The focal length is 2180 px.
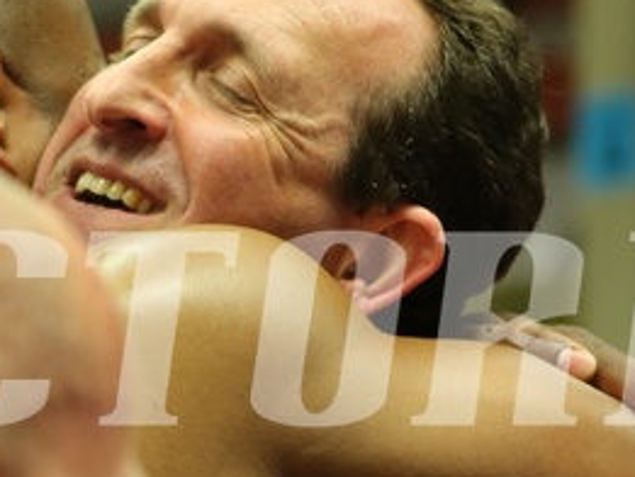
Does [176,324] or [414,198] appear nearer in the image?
[176,324]

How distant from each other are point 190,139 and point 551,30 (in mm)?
6432

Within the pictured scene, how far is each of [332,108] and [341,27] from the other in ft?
0.24

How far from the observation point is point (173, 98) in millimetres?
1868

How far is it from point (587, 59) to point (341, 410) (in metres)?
5.98

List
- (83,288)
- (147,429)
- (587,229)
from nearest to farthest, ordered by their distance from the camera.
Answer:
(83,288), (147,429), (587,229)

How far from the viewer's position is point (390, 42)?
1.90 m

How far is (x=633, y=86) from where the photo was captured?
7.32 m

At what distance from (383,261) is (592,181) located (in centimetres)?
549

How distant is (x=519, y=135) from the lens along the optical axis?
2.00 m

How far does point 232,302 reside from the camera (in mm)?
1537

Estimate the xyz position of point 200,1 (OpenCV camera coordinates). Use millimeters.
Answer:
(-101, -204, 1890)

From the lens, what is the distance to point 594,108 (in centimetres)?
733

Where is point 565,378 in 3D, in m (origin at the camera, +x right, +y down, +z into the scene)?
(0.19, 0.11, 1.68)

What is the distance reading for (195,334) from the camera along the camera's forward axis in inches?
60.4

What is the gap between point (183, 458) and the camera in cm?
149

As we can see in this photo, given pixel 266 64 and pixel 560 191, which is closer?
pixel 266 64

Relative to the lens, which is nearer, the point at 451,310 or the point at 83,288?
the point at 83,288

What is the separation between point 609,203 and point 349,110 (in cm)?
550

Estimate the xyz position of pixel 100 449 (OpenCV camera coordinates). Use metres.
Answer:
(-0.10, 0.10, 0.98)

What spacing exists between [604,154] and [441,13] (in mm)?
5373

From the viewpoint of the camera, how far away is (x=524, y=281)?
5.86 metres

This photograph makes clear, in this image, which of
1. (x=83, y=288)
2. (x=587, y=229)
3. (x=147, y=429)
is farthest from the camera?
(x=587, y=229)
